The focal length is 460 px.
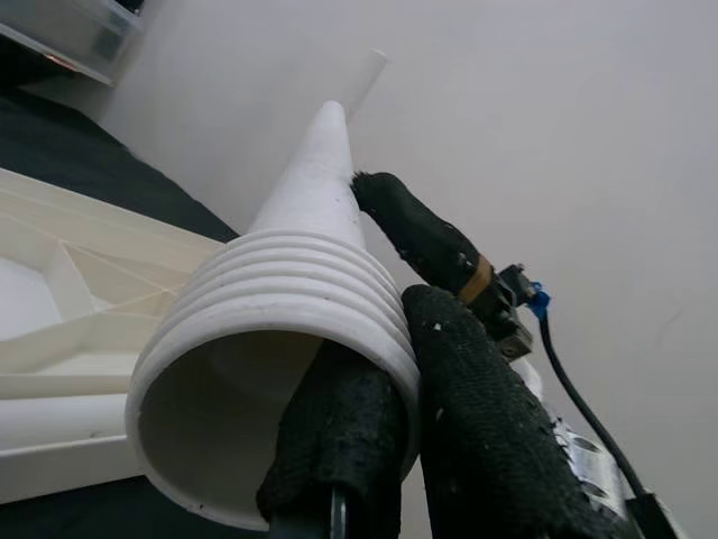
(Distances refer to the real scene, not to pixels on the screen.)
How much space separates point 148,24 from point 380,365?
3.419 ft

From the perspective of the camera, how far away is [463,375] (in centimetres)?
6.3

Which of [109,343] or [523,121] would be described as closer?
[109,343]

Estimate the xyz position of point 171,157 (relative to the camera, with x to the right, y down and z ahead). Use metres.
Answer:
(-0.379, -0.224, 0.900)

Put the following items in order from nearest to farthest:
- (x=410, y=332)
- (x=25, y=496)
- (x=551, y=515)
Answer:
(x=551, y=515) → (x=410, y=332) → (x=25, y=496)

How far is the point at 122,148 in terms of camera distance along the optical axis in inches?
36.22

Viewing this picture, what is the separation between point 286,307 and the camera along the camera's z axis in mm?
64

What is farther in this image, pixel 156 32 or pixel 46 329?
pixel 156 32

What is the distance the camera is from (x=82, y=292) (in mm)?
354

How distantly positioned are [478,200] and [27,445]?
0.61 meters

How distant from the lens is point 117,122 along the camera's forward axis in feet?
2.99

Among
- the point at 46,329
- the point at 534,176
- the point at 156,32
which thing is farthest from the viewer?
the point at 156,32

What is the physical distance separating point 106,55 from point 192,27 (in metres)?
0.19

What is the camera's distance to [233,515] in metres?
0.08

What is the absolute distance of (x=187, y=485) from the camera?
77 mm

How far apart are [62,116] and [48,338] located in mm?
750

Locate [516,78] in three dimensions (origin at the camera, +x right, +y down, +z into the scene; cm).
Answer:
(23.4, -29.0, 68.1)

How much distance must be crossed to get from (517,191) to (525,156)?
53mm

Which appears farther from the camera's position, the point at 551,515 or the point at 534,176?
the point at 534,176

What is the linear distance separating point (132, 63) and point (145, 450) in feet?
3.35

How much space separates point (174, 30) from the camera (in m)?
0.88

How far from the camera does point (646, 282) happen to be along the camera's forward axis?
0.61 metres

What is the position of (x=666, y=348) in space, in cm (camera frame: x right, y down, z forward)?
(40.5, 10.4, 59.7)
